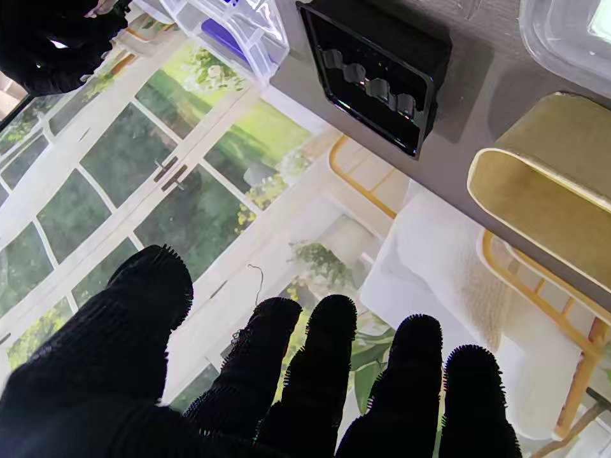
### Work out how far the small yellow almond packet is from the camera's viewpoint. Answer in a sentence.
I can't spot any small yellow almond packet.

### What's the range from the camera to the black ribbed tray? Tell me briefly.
34.5 cm, roughly.

